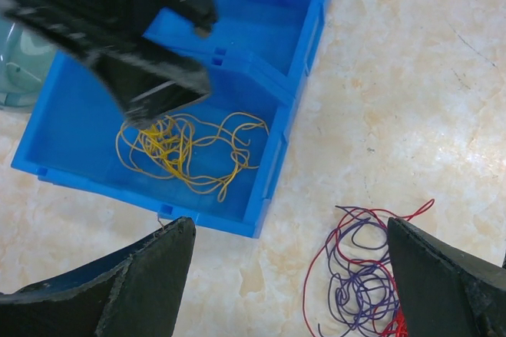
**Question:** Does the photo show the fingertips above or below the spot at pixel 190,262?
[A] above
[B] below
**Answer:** A

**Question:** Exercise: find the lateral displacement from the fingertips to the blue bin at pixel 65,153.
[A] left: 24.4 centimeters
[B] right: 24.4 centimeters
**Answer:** A

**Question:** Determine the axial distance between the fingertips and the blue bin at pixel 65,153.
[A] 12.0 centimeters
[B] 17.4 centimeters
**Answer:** B

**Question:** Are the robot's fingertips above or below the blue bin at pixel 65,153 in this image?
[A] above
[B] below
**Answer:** B

